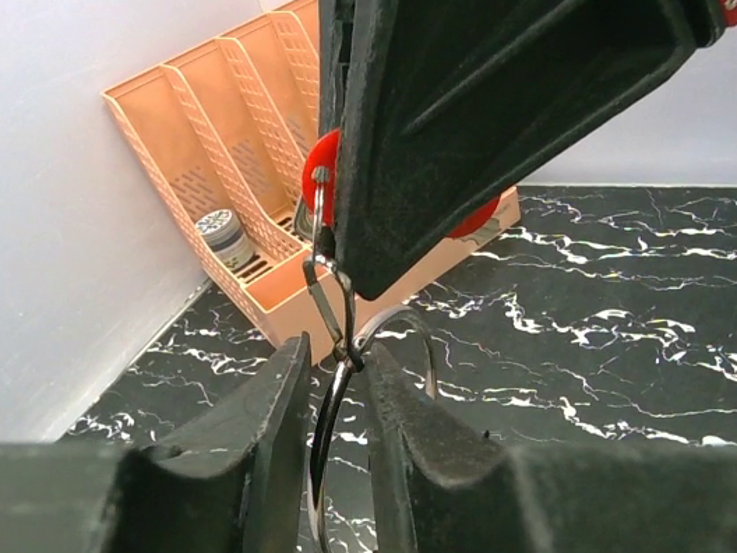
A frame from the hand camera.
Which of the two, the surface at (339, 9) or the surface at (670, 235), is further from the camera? surface at (670, 235)
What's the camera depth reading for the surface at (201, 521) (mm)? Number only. 47
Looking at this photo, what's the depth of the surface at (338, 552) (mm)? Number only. 401
